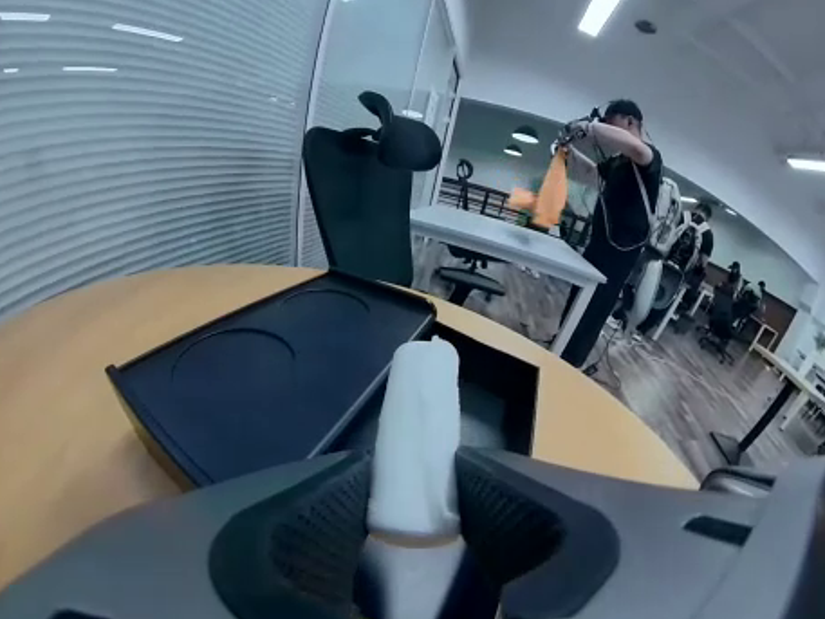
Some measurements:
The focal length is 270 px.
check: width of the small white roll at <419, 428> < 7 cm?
Yes
